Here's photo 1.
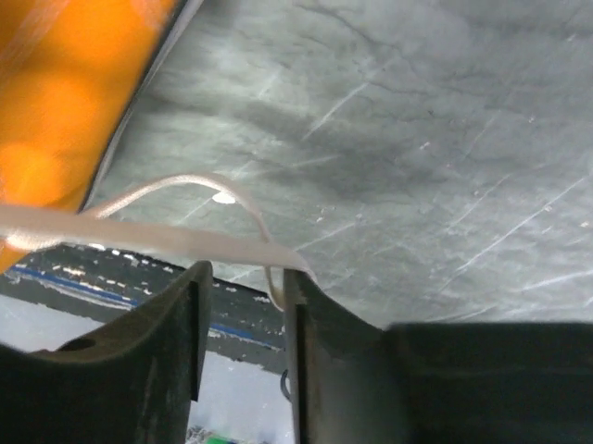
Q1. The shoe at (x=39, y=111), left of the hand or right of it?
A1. left

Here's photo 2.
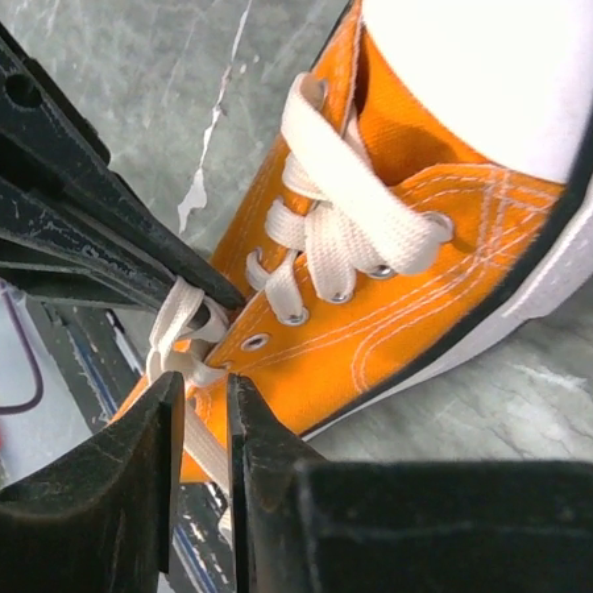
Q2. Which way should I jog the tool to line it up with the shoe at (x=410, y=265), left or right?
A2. right

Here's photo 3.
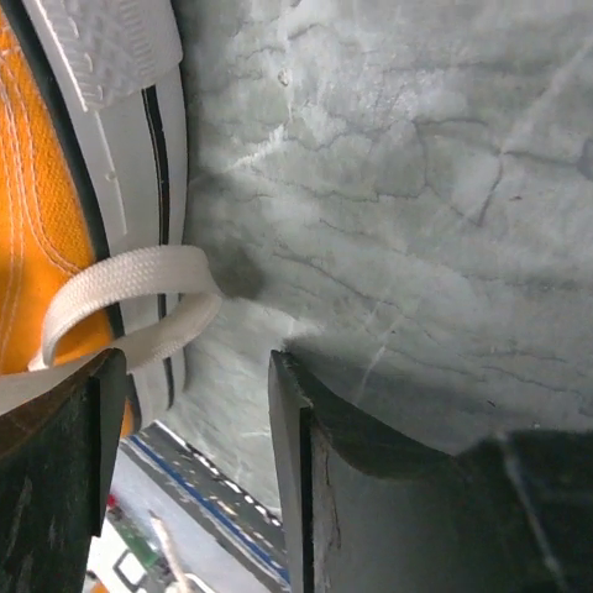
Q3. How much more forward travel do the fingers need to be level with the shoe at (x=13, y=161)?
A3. around 0.8 cm

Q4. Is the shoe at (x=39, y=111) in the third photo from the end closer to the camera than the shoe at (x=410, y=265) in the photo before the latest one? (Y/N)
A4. Y

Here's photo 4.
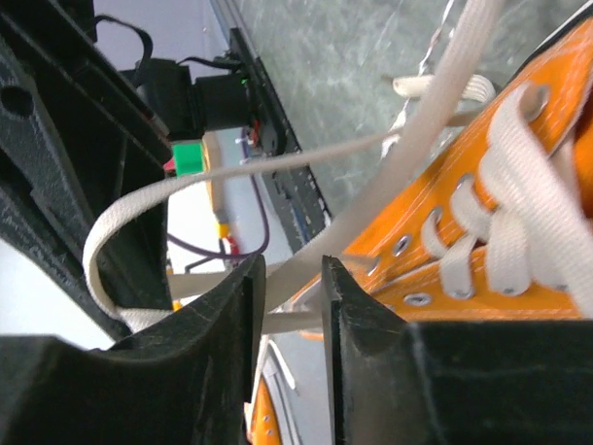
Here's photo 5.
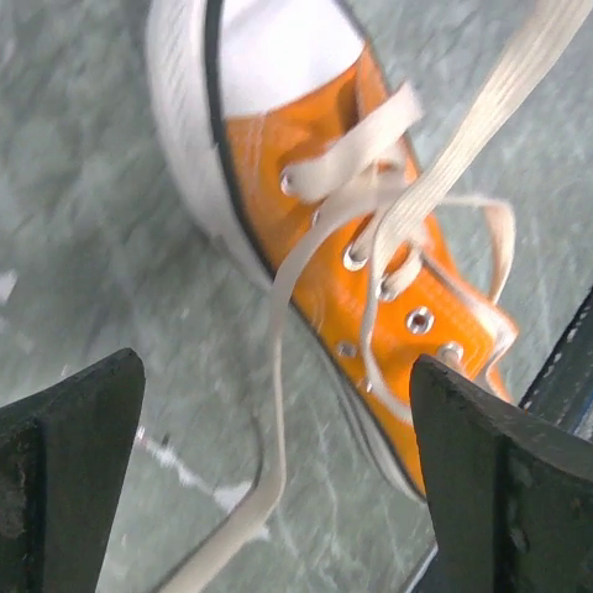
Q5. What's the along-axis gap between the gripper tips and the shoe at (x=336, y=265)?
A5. around 4.1 cm

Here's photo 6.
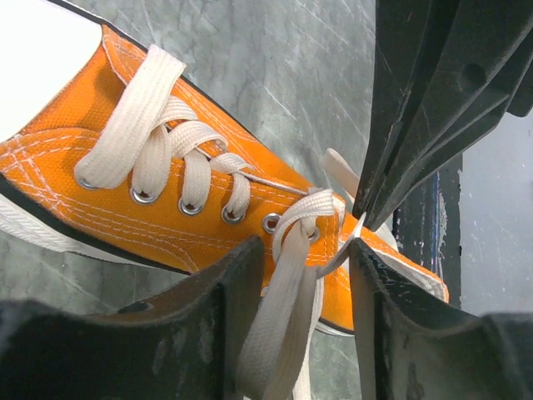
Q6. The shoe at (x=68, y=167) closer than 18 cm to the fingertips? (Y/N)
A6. Y

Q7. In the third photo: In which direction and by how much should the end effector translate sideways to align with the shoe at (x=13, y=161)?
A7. left 3.6 cm

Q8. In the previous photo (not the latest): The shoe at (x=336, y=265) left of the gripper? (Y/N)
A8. N

